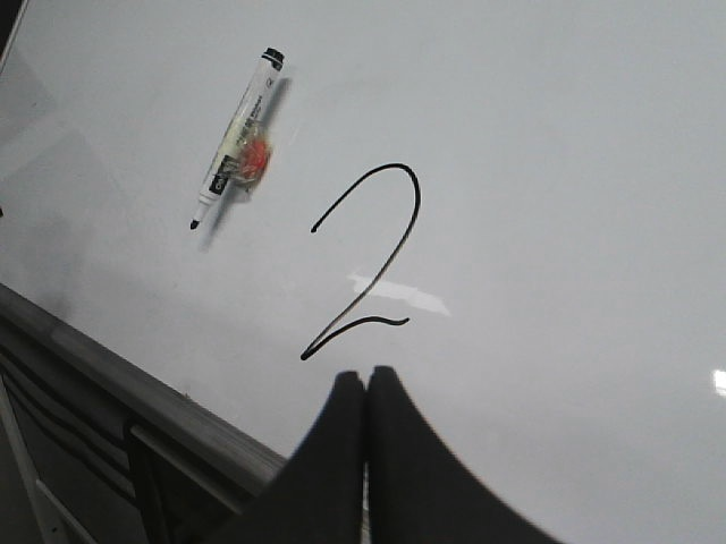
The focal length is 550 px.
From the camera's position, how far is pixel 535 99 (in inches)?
11.60

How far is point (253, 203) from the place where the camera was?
397mm

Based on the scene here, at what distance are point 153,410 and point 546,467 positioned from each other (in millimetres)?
277

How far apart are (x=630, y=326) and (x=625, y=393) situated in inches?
1.12

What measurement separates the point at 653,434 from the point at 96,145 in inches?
21.05

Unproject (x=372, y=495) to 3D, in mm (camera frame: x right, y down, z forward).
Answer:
(1, 39, 93)

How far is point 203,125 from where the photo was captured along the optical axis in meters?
0.454

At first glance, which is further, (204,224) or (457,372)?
(204,224)

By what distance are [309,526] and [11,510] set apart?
121.2cm

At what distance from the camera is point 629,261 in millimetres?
248

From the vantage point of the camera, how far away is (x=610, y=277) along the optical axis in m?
0.250

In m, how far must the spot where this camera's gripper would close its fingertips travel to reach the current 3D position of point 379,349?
0.193

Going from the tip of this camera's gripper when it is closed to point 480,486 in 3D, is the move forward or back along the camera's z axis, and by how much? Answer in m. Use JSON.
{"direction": "back", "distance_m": 0.044}

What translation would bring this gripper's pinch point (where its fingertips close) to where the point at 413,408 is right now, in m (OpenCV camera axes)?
(0.007, -0.006, -0.022)

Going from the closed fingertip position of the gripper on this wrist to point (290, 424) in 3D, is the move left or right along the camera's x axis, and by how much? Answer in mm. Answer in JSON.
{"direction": "left", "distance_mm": 46}

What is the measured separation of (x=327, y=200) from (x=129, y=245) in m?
0.216

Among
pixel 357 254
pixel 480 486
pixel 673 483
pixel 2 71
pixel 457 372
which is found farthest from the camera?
pixel 2 71

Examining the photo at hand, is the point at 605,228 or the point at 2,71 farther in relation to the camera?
the point at 2,71

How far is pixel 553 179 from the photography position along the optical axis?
0.907ft

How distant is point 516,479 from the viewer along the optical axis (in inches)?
10.07

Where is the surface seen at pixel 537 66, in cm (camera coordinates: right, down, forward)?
(9.1, -10.4, 30.0)

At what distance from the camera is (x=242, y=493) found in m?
0.367

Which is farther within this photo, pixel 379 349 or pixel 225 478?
pixel 225 478

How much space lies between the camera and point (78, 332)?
1.619 feet

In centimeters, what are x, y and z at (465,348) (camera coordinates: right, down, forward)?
(5.0, 4.5, 28.2)

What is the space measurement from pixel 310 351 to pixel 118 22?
453 mm

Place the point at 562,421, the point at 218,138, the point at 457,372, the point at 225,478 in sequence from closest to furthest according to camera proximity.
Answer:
the point at 562,421 < the point at 457,372 < the point at 225,478 < the point at 218,138
